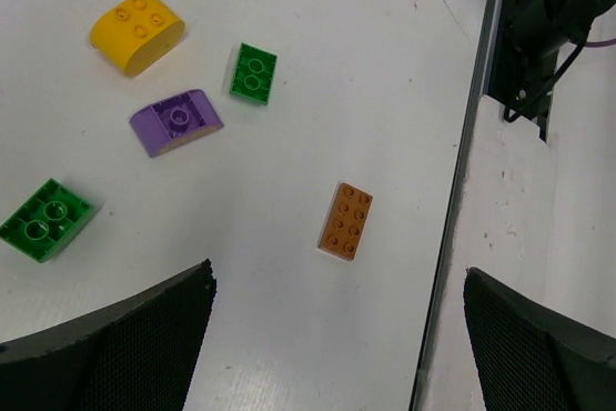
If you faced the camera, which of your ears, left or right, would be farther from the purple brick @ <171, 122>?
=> Left
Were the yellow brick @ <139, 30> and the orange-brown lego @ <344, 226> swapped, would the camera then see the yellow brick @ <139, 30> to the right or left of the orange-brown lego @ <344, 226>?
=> Right
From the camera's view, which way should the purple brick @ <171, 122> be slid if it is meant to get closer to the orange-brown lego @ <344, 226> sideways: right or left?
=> Right
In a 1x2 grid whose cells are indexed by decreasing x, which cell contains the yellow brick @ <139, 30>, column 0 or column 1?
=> Column 1
